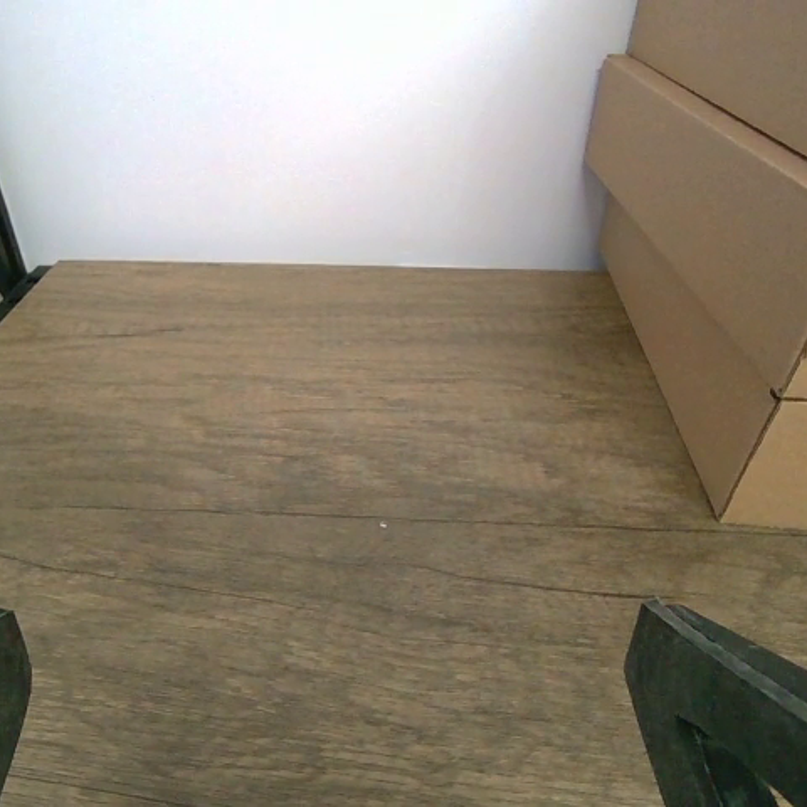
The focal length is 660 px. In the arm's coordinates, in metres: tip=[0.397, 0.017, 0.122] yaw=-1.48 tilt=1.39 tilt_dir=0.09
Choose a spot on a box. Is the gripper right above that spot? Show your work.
Box: at (770, 59)
Where the gripper would land: below the image
Gap right in the image ≈ 0.163 m
Gap up in the image ≈ 0.210 m
Image right, in the arm's axes = (cos(yaw), sin(yaw)) = (cos(-1.48), sin(-1.48)) = (0.091, -0.996)
Image up, in the arm's axes = (-sin(yaw), cos(yaw)) = (0.996, 0.091)
Move = gap right * image right + gap up * image up = 0.163 * (0.091, -0.996) + 0.210 * (0.996, 0.091) = (0.224, -0.143) m
New position = tip + move = (0.397, 0.017) + (0.224, -0.143) = (0.621, -0.126) m
Length of the move = sqrt(0.224^2 + (-0.143)^2) = 0.266 m
Lined up (within 0.02 m)? 0.266 >= 0.02, so no
